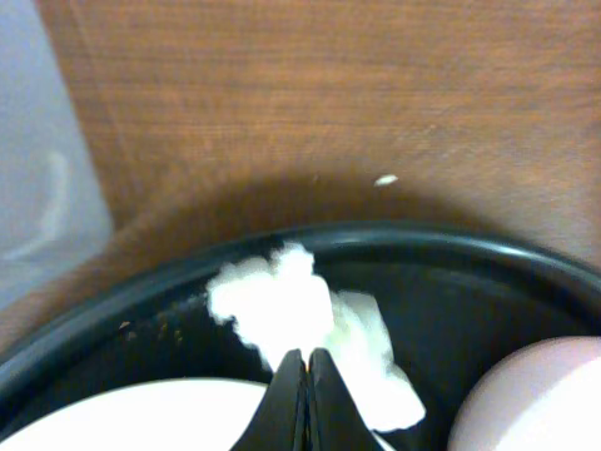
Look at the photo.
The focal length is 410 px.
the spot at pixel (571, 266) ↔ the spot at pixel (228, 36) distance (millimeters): 150
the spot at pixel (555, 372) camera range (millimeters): 115
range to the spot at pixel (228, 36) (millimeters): 144
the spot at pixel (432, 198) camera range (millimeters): 154
